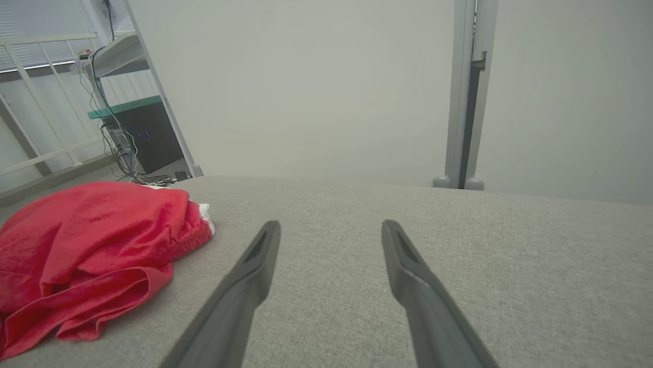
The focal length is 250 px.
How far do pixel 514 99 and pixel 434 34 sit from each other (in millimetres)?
205

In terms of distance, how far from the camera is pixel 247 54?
70.6 cm

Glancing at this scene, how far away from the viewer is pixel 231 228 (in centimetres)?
29.8

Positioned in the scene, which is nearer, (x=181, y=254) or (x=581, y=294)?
(x=581, y=294)

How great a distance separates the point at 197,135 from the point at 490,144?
97.0cm

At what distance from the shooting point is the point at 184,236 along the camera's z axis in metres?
0.248

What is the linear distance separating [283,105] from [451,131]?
0.459 metres

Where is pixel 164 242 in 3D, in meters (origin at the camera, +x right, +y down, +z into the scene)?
(-0.150, 0.036, 0.231)

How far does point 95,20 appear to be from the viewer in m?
1.117

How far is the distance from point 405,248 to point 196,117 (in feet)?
3.399

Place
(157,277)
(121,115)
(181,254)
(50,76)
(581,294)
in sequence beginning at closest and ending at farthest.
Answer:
(581,294), (157,277), (181,254), (121,115), (50,76)

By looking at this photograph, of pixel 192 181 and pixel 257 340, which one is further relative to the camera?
pixel 192 181

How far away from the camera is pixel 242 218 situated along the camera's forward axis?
32.0cm

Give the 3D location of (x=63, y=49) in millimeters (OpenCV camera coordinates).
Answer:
(-2112, -1236, 1891)

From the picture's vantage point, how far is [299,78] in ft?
2.214

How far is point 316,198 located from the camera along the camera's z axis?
34.7 cm

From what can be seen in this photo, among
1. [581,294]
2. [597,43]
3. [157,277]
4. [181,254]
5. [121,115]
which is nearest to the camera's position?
[581,294]

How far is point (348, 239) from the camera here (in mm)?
244

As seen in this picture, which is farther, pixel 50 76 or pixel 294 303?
pixel 50 76

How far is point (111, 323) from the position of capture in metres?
0.198

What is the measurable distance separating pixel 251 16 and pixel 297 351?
781 millimetres

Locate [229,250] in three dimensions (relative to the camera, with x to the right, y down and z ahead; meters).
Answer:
(-0.100, 0.048, 0.259)

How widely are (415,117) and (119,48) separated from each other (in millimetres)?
1268
